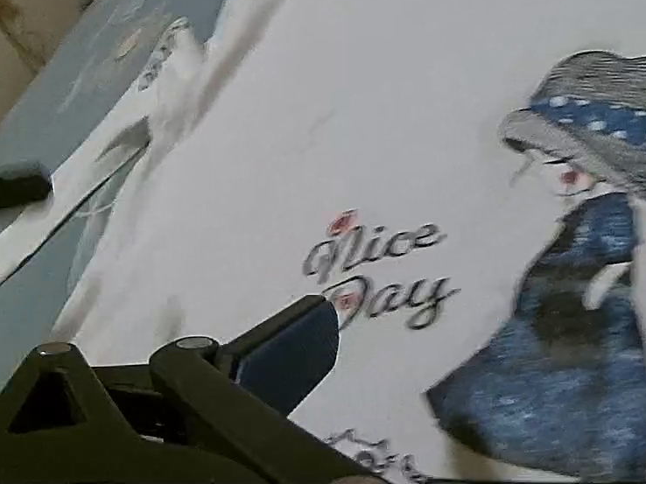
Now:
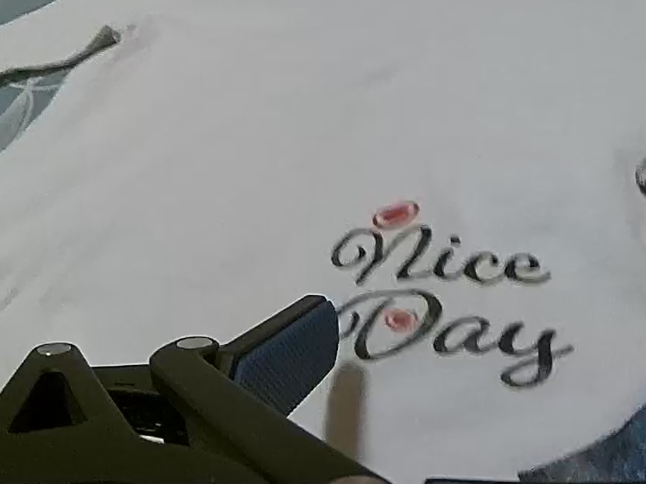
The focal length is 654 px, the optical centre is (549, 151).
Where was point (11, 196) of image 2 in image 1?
[100, 302]
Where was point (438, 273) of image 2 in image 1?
[369, 258]
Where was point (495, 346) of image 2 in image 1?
[404, 302]
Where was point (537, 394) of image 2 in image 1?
[430, 331]
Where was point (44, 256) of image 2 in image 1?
[130, 336]
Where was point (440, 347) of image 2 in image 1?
[370, 314]
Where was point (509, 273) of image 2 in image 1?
[415, 243]
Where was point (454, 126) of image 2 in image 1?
[378, 135]
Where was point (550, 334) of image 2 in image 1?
[441, 282]
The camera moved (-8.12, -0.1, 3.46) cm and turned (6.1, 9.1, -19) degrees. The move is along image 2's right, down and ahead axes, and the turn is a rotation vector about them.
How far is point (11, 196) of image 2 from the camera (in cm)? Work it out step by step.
Match in image 1: (100, 302)
Lens distortion: too large to triangulate
Depth ≈ 21.6 cm
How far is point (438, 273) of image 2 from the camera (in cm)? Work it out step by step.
Match in image 1: (369, 258)
Lens distortion: small
Corrected for the turn = (369, 258) rotated by (-6.1, -9.1, 19) degrees = (208, 250)
Disparity in x = 208 − 438 = -230 px
Pixels from centre = 208 − 549 = -341 px
Depth = (focal length × move right − pixels from centre × move ahead) / disparity = (654 × (-8.12) − (-341) × 3.46) / (-230) = (-5310.48 − (-1179.86)) / (-230) = -4130.62 / (-230) = 18.0 cm
